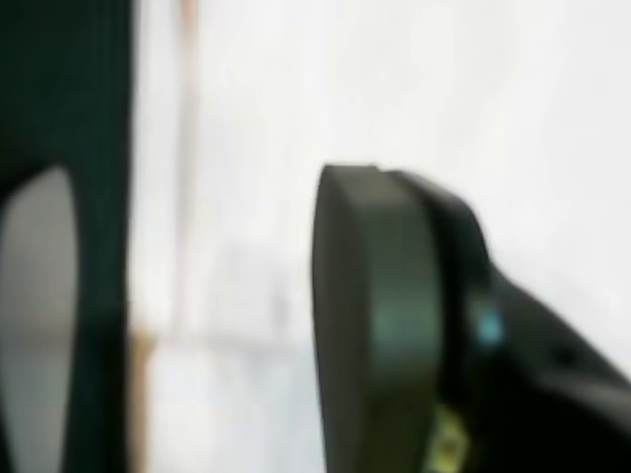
The camera sees pixel [367, 63] at a depth of 18.6 cm.
Pixel [127, 135] and the shirt at [615, 87] are 10.0 cm apart.
The camera sees pixel [604, 18] at a depth of 18.3 cm.
The 3D distance between pixel [543, 275] and pixel [367, 63] comes to 5.7 cm.
The distance separating pixel [564, 193] and pixel [604, 18] is roughly 3.5 cm.
The shirt at [615, 87] is at a depth of 18.4 cm.
